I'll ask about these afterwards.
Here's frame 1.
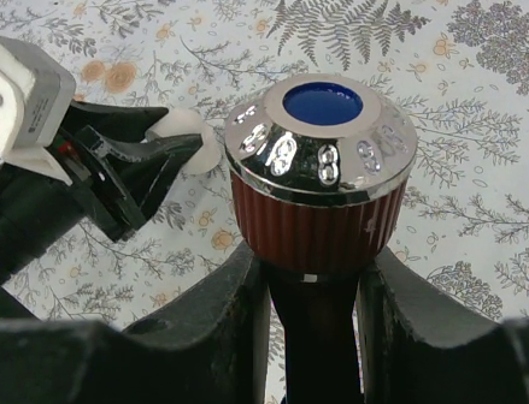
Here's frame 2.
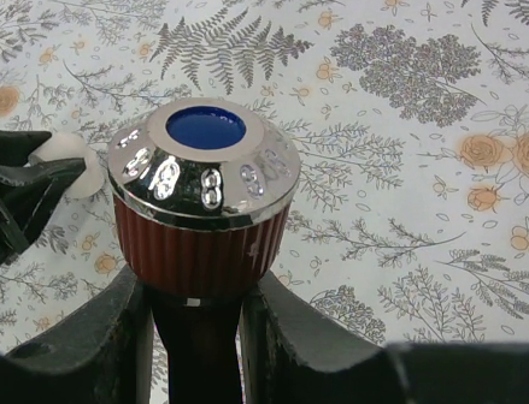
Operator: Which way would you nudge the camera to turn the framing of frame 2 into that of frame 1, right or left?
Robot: left
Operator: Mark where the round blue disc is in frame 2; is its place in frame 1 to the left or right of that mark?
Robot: right
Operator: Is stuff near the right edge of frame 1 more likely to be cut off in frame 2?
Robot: no
